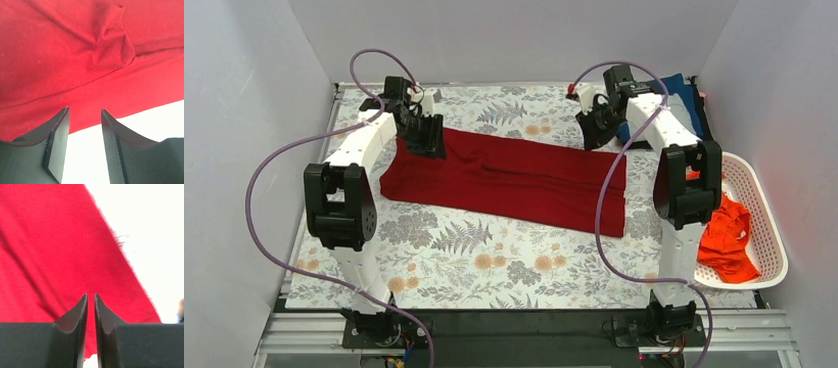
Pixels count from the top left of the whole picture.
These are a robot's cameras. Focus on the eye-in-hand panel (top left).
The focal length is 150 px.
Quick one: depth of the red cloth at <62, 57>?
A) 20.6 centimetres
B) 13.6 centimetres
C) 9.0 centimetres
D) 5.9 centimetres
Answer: A) 20.6 centimetres
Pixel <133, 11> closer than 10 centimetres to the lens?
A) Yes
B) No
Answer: B) No
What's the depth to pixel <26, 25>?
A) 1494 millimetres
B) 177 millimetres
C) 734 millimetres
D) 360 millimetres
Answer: B) 177 millimetres
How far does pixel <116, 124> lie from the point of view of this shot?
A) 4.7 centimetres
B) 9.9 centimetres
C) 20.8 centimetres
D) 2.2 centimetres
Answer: B) 9.9 centimetres
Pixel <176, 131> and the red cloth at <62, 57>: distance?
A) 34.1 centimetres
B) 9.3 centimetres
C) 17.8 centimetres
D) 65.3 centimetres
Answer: A) 34.1 centimetres
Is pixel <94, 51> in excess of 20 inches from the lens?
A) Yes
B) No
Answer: B) No
